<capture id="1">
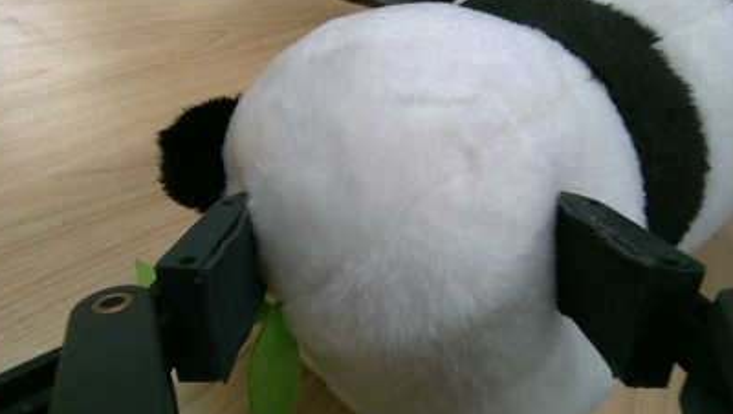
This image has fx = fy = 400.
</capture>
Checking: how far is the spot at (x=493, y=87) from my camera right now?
10 centimetres
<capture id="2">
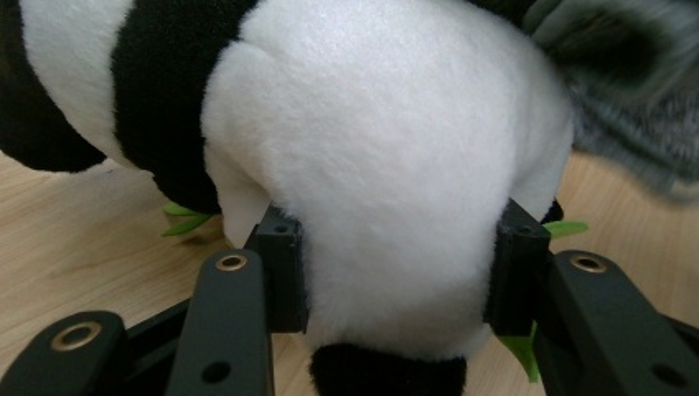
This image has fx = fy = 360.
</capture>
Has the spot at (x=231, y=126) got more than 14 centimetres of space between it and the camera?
no
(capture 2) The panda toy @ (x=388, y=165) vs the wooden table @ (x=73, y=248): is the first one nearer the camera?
yes
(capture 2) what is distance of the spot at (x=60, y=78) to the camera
10 centimetres
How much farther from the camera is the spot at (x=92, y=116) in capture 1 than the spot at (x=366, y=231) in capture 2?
9 centimetres
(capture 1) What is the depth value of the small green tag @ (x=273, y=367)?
9 centimetres
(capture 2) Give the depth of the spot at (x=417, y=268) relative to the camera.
8 centimetres
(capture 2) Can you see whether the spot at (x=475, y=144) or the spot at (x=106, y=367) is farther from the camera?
the spot at (x=475, y=144)
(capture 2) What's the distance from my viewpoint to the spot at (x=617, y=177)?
35 centimetres
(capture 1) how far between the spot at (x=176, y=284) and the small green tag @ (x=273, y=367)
4 centimetres
